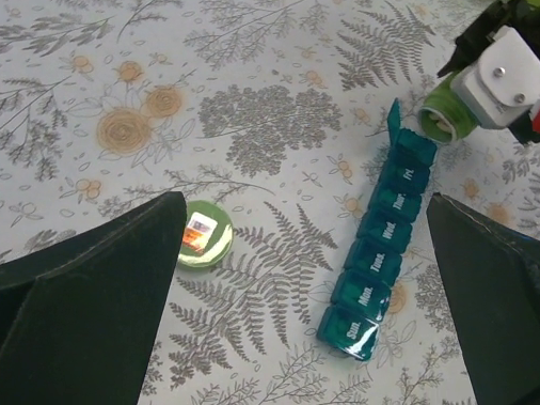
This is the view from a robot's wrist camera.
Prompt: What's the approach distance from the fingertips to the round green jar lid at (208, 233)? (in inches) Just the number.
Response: 2.6

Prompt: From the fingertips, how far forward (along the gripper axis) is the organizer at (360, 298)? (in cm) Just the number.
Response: 3.4

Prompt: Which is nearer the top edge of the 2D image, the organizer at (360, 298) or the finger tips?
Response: the finger tips

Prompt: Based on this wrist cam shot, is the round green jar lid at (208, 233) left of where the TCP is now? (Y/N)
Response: Y

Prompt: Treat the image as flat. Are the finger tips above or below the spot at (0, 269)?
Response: above

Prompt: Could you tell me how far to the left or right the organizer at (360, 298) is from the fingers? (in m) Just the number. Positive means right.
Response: 0.038

